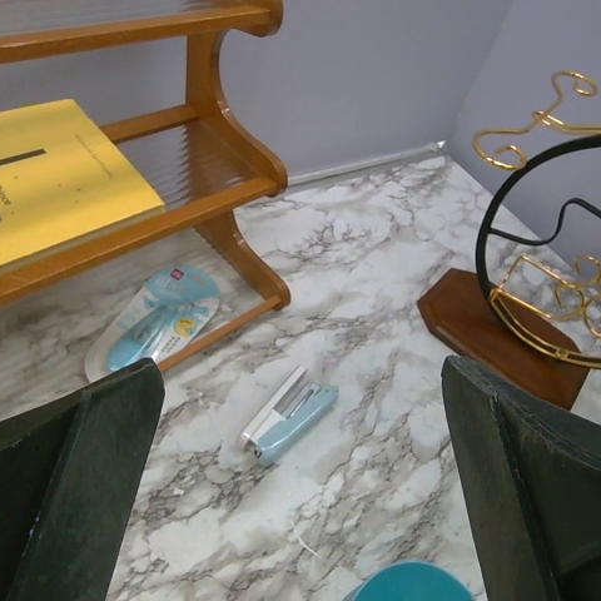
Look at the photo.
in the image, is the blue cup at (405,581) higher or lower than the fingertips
lower
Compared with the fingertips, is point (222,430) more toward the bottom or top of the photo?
bottom
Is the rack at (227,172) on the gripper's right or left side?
left
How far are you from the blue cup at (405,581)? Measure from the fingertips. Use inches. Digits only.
7.7
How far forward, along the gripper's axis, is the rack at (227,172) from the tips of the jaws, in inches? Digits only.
12.5
